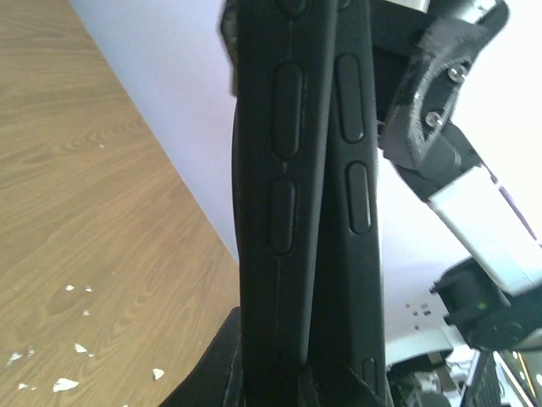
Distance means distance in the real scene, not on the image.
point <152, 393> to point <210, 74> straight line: 53.1 centimetres
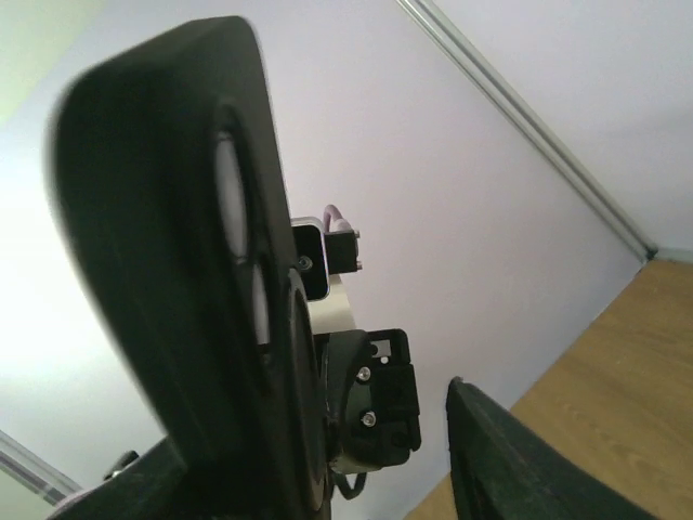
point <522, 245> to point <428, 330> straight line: 22.7 centimetres
